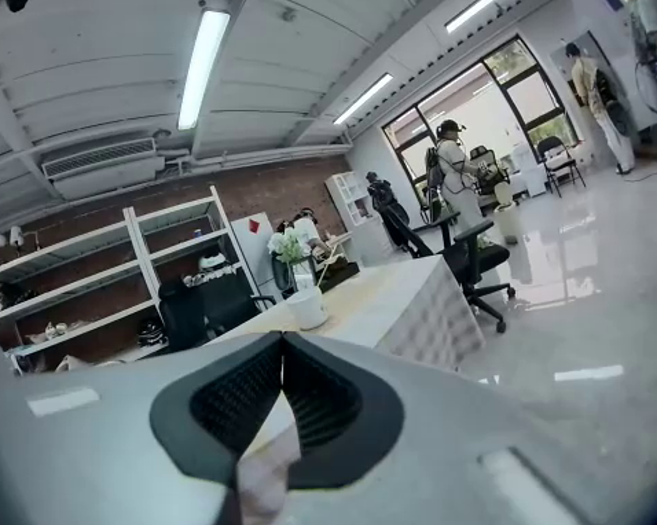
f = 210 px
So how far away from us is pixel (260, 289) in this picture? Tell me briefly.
2.38 m, roughly.
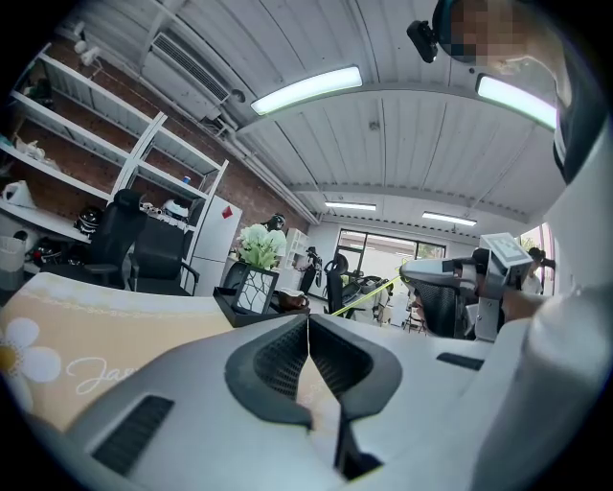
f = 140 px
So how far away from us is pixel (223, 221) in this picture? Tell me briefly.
1.85 m, roughly.
